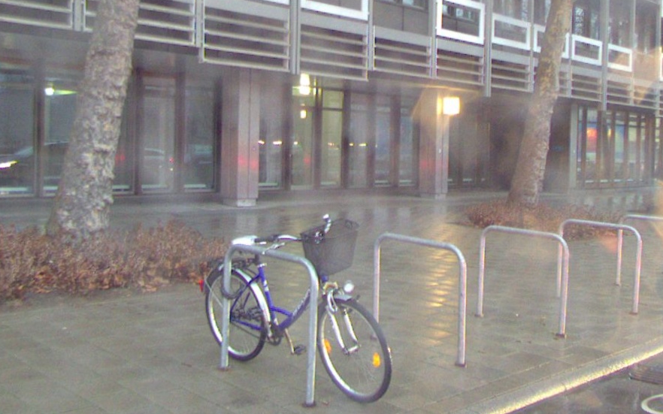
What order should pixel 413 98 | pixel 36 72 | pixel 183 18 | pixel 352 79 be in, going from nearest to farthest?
1. pixel 183 18
2. pixel 36 72
3. pixel 352 79
4. pixel 413 98

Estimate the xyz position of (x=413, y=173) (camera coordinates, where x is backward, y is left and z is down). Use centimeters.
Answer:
(-2789, -301, -121)

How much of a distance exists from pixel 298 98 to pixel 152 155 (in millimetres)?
6766

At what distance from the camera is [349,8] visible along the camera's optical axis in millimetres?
16980

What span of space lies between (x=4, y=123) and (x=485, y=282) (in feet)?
74.6

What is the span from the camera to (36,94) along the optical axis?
16112 mm

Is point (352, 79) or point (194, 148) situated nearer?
point (352, 79)

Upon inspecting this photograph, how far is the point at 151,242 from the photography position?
8551mm

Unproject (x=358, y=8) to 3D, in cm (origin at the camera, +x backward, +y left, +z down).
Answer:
(-1718, -62, -444)

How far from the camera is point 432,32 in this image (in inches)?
761

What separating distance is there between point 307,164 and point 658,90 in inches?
578

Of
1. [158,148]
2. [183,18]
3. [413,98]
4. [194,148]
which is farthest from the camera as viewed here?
[413,98]

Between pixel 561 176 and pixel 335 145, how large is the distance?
30.0 feet

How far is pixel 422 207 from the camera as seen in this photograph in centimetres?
1836

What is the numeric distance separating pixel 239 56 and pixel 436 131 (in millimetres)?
7977

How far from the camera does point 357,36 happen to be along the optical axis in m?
17.6

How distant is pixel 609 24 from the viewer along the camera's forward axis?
26291 millimetres

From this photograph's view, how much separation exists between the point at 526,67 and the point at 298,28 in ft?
31.1

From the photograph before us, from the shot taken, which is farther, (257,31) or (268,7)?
(257,31)

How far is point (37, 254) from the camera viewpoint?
6707mm

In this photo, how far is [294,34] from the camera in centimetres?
1568

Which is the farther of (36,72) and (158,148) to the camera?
(158,148)

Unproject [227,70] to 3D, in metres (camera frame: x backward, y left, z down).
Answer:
(-16.94, 2.40, -3.03)
